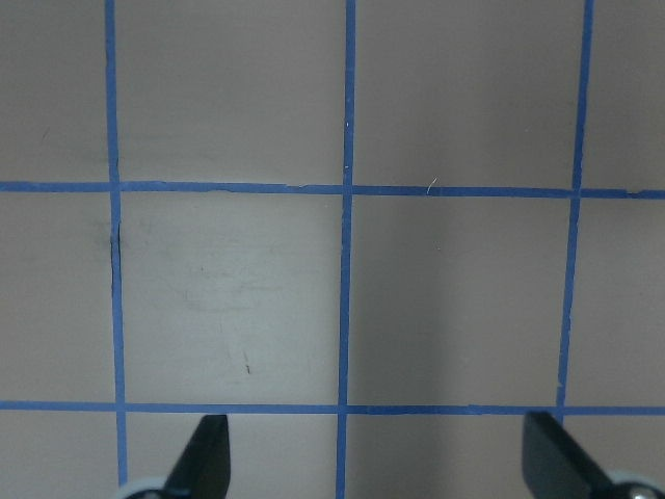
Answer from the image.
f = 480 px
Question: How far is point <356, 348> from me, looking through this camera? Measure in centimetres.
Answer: I'd estimate 51.9 cm.

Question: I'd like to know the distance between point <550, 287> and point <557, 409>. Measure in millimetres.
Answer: That's roughly 137 mm.

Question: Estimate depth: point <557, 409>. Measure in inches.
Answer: Depth: 20.9 in.

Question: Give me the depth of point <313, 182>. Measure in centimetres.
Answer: I'd estimate 50.0 cm.

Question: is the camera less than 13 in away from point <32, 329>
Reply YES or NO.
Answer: NO

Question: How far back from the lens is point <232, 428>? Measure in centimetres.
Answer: It's about 52.5 cm away.

